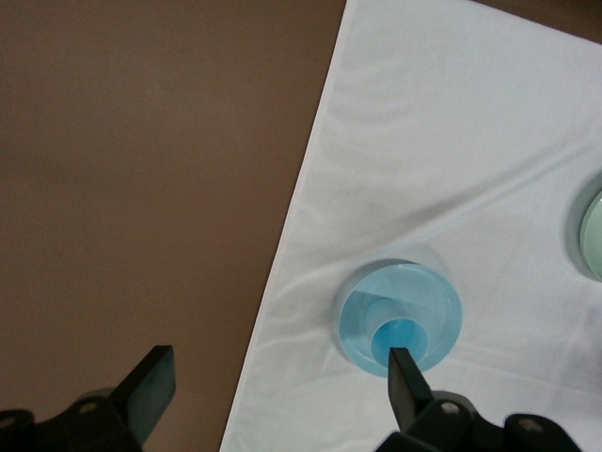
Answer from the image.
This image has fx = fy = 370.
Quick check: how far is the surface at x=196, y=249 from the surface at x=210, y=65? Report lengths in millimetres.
about 241 millimetres
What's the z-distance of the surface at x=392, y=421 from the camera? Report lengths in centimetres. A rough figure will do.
about 59 centimetres
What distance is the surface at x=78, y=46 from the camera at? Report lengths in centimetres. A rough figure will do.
about 44 centimetres
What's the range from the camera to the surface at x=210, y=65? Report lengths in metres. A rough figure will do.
about 0.46 metres
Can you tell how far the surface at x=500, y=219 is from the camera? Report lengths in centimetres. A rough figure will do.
about 52 centimetres
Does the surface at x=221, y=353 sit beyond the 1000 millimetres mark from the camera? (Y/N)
N
